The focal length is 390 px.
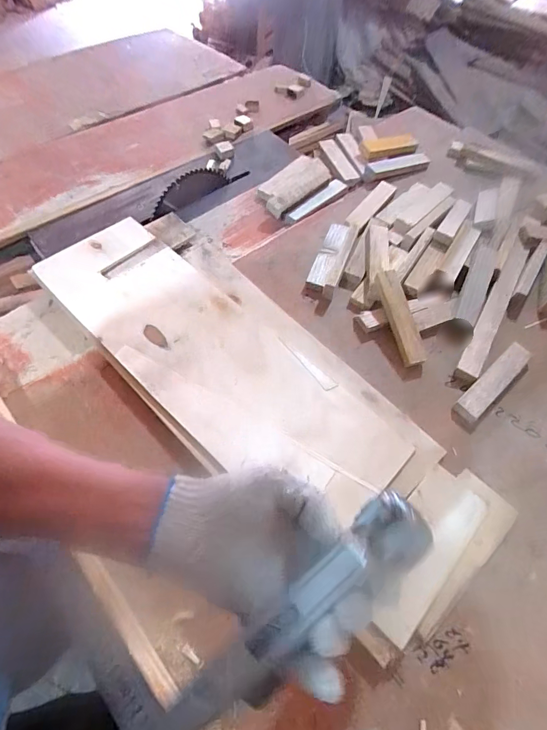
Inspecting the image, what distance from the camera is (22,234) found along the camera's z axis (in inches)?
28.55

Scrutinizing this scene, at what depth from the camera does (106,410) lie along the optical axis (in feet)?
1.80

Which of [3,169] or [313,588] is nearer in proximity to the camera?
[313,588]

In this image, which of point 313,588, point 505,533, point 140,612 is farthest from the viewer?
point 505,533

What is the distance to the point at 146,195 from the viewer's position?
79.3cm

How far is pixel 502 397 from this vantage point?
564 millimetres

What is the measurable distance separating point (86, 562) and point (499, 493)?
0.50 meters

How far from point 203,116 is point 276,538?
98.7 cm

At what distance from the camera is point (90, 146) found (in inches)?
34.24

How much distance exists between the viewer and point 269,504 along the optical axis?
0.892 feet

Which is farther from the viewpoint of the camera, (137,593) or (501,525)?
(501,525)

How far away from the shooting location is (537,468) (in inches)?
20.61

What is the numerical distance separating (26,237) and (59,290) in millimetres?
200

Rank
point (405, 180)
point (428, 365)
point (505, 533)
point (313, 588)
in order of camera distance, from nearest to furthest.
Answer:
1. point (313, 588)
2. point (505, 533)
3. point (428, 365)
4. point (405, 180)

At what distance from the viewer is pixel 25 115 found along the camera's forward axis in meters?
0.93

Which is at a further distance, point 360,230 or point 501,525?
point 360,230

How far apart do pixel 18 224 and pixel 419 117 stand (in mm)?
956

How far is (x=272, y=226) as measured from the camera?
740 millimetres

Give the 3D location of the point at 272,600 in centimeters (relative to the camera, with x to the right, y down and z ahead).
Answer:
(-0.1, 15.9, 26.2)

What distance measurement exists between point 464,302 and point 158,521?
573 millimetres

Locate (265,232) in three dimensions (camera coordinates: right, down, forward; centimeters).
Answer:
(-1.5, -25.2, 73.5)

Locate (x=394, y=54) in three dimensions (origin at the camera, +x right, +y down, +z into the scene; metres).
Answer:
(0.604, -1.554, 1.936)

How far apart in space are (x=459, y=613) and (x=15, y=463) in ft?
1.54
